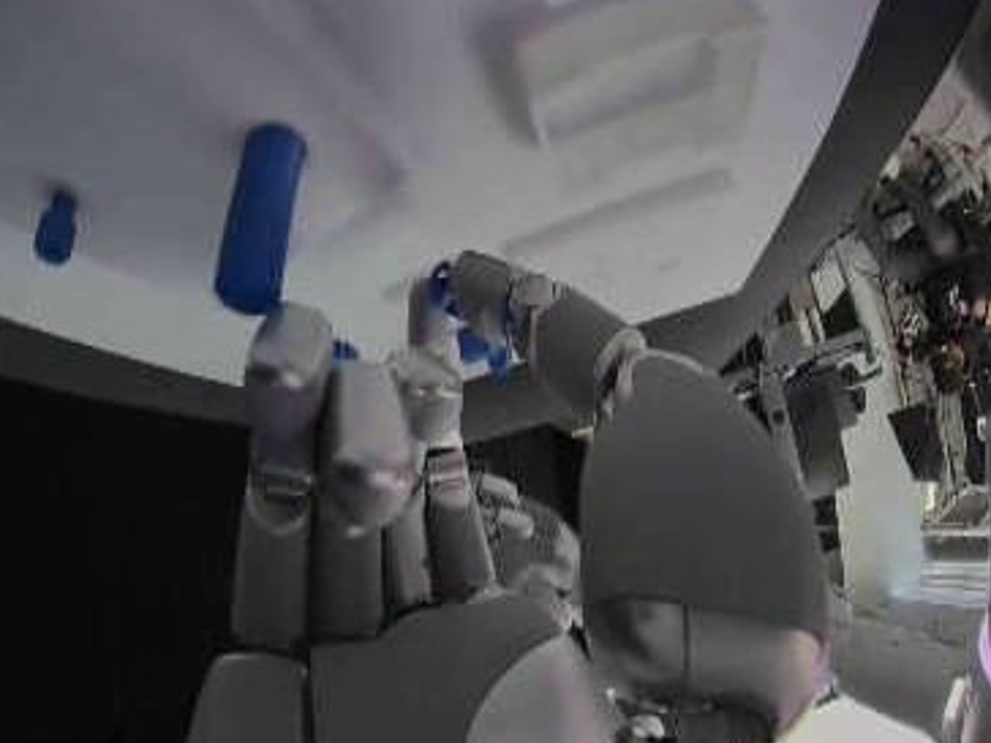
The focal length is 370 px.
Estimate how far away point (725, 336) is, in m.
0.396
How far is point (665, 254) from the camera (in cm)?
18.8
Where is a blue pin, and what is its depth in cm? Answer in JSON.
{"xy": [265, 221], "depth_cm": 6.9}
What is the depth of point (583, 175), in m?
0.113
